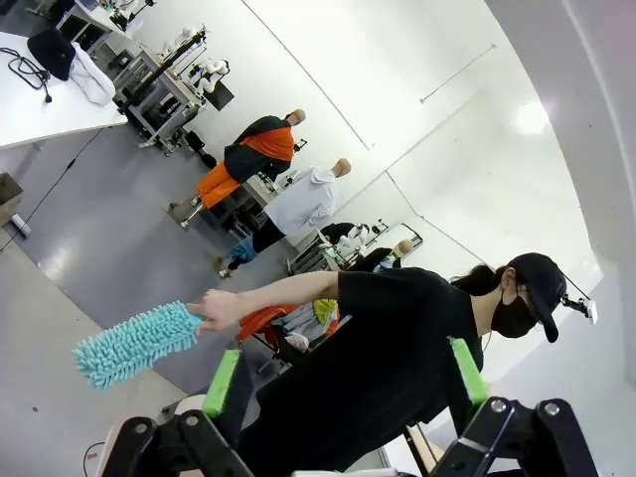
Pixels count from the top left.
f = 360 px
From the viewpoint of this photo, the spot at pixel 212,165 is 19 ft away.
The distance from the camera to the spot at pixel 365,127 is 20 ft.
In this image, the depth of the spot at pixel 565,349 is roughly 7 ft.
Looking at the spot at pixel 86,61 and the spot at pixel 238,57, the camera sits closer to the spot at pixel 86,61.
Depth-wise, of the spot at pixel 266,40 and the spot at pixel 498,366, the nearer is the spot at pixel 498,366.
